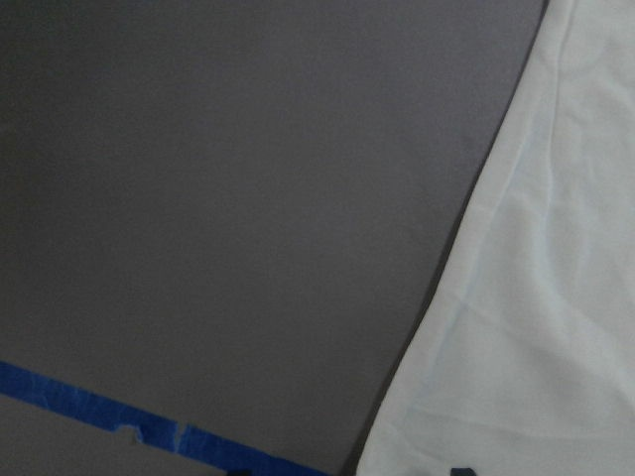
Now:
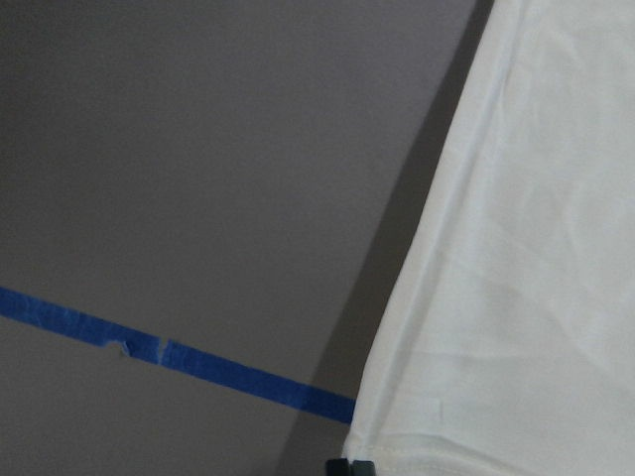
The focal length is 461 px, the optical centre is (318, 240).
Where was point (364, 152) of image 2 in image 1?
[404, 217]
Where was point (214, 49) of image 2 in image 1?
[243, 107]
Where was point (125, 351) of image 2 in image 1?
[138, 437]
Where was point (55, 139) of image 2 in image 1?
[70, 203]
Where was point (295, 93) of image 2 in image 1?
[329, 154]
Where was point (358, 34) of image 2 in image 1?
[398, 90]
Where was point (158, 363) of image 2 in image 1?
[174, 451]
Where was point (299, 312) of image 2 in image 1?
[331, 395]
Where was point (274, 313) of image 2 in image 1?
[303, 396]
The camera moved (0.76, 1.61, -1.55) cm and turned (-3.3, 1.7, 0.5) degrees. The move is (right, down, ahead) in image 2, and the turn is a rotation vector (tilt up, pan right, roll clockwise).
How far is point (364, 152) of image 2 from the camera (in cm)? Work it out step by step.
In image 1: (404, 217)
Lens distortion: small
With the camera's turn undone = (404, 217) rotated by (3.3, -1.7, -0.5) degrees = (390, 190)
Disparity in y = 190 - 152 = 38 px
Pixels from centre = 190 - 240 = -50 px
Depth = (focal length · move down - pixels from centre · move ahead) / disparity = (461 · 1.61 - (-50) · (-1.55)) / 38 = (742.21 - 77.5) / 38 = 664.71 / 38 = 17.5 cm
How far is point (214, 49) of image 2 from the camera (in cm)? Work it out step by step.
In image 1: (243, 107)
Lens distortion: small
With the camera's turn undone = (243, 107) rotated by (3.3, -1.7, -0.5) degrees = (226, 78)
Disparity in y = 78 - 49 = 29 px
Pixels from centre = 78 - 240 = -162 px
Depth = (focal length · move down - pixels from centre · move ahead) / disparity = (461 · 1.61 - (-162) · (-1.55)) / 29 = (742.21 - 251.1) / 29 = 491.11 / 29 = 16.9 cm
